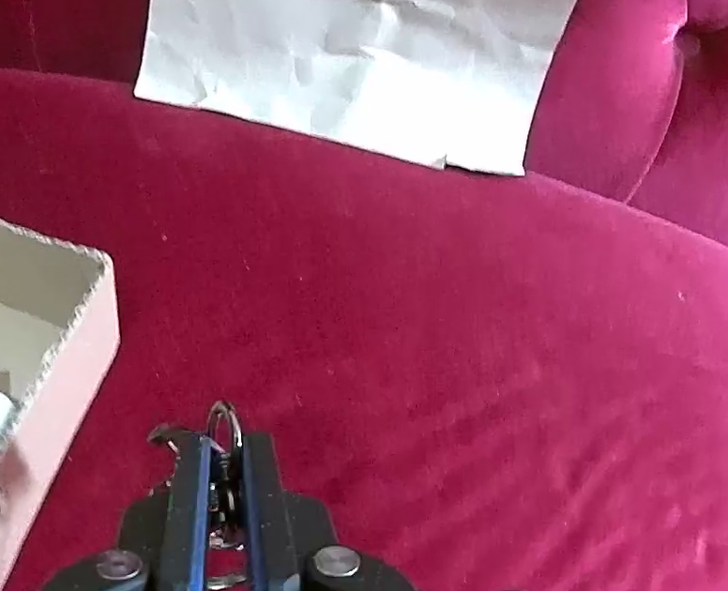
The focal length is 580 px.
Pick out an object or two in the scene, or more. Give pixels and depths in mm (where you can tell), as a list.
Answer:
- red velvet seat [516, 401]: 308 mm
- key ring [222, 433]
- cardboard box [85, 344]: 222 mm

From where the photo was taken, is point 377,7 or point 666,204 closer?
point 377,7

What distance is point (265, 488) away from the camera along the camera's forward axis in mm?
93

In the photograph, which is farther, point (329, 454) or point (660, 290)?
point (660, 290)

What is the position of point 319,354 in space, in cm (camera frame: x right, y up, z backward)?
(-2.3, -3.0, -29.8)

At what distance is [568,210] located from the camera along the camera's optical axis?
0.424m

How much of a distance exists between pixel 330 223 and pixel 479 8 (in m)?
0.197

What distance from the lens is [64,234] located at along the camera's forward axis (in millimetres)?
309

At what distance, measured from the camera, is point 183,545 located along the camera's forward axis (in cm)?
7.4

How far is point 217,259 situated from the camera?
32.2 cm

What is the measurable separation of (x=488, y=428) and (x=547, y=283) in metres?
0.120

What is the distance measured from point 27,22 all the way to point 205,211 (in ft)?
0.898

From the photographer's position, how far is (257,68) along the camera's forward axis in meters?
0.410

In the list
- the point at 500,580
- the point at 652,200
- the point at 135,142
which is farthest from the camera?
the point at 652,200

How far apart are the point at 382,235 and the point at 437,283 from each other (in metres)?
0.047

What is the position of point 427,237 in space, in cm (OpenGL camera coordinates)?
(4.1, 3.6, -37.0)

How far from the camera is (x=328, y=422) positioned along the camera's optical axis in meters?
0.276

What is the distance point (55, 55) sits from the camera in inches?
16.61
